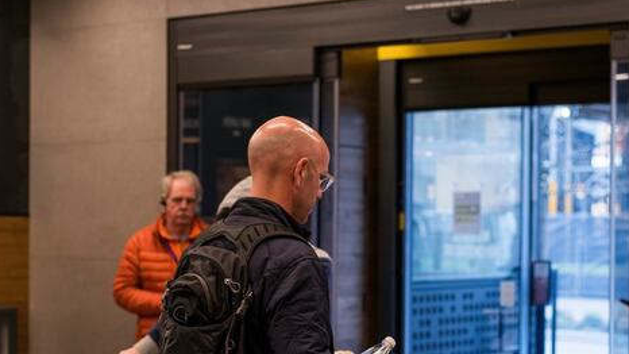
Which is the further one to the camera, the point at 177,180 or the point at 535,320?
the point at 535,320

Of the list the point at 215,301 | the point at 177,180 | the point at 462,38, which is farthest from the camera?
the point at 462,38

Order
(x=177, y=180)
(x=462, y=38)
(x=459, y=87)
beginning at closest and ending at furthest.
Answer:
(x=177, y=180) < (x=462, y=38) < (x=459, y=87)

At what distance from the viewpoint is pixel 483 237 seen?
8295 mm

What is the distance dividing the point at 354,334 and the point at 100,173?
6.20ft

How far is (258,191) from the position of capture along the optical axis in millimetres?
2998

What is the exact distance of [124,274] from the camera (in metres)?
5.81

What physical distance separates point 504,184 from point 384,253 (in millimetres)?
980

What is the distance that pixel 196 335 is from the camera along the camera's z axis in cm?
283

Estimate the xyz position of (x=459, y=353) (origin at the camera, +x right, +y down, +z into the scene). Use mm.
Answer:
(918, 1114, 8234)

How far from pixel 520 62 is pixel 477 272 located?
1.44 m

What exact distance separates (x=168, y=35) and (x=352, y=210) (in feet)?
5.01

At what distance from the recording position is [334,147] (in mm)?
7340

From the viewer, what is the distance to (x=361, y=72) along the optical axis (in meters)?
7.97

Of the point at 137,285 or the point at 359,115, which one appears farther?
the point at 359,115

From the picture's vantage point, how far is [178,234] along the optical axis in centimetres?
572

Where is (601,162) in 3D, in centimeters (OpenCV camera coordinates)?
(184, -9, 835)

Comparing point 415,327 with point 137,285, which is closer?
point 137,285

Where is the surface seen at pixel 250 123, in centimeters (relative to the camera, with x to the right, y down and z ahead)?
(-38, -31, 767)

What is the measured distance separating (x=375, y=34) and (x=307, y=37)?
0.47 metres

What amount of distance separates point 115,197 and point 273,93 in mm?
1303

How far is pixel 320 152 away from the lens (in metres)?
3.01

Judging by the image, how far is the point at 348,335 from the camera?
767 centimetres
